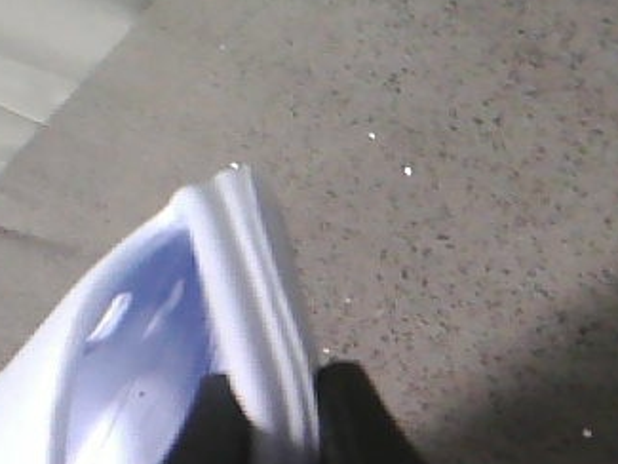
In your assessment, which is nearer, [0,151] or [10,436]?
[10,436]

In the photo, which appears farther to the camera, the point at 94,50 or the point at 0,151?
the point at 0,151

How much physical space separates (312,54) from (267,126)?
0.049m

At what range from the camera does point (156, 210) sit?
2.004 ft

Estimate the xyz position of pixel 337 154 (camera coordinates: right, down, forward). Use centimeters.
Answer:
(1.4, -3.8, 45.7)

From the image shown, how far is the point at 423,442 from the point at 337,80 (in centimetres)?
20.5

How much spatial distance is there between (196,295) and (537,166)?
0.697ft

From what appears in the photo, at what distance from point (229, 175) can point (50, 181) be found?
71.9cm

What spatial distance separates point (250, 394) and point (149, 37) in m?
0.660

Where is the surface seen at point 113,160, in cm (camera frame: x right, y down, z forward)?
(-14.9, -5.4, 70.4)

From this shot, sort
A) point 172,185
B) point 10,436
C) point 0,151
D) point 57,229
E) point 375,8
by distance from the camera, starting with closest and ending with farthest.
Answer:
point 10,436 → point 375,8 → point 172,185 → point 57,229 → point 0,151

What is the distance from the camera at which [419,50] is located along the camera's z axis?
1.413ft

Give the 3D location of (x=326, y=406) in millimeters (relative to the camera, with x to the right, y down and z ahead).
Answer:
(2, 19, 103)

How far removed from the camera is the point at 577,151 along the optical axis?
33.3 cm

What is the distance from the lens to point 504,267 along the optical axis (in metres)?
0.343

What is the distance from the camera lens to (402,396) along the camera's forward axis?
0.366 meters

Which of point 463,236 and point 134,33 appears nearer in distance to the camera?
point 463,236

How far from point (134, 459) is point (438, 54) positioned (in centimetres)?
29.2

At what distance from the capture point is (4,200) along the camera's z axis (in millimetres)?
914

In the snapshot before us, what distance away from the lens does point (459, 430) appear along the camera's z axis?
336mm

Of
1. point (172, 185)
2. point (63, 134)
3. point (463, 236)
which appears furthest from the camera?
point (63, 134)

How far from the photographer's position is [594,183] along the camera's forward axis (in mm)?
322

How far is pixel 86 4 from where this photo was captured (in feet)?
2.469
